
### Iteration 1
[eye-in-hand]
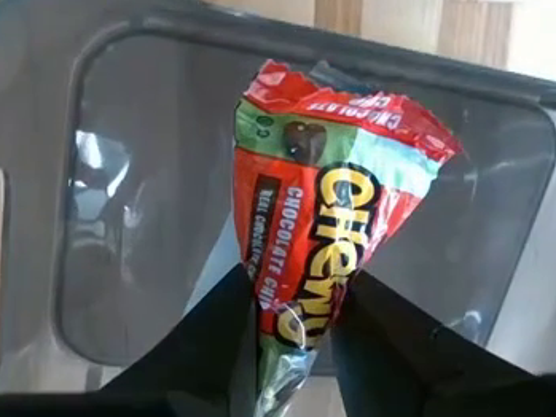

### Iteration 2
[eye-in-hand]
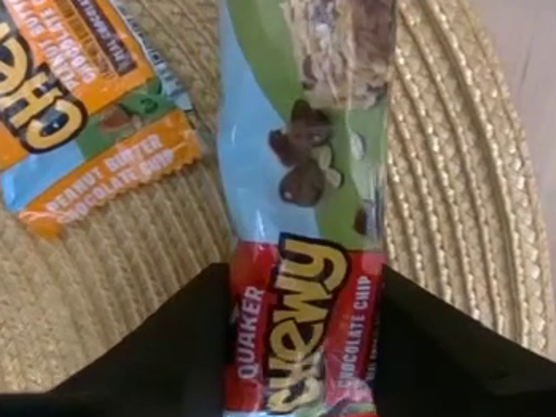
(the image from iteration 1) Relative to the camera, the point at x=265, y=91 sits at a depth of nine centimetres.
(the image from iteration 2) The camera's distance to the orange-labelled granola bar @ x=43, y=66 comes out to nine centimetres.
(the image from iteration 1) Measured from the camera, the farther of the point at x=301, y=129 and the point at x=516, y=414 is the point at x=301, y=129.
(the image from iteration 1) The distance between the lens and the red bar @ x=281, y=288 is eight centimetres.
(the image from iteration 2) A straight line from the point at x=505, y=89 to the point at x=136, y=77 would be eight centimetres long.
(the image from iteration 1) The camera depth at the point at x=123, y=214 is seventeen centimetres.
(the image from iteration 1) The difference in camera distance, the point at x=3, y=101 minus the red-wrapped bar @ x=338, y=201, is seven centimetres.
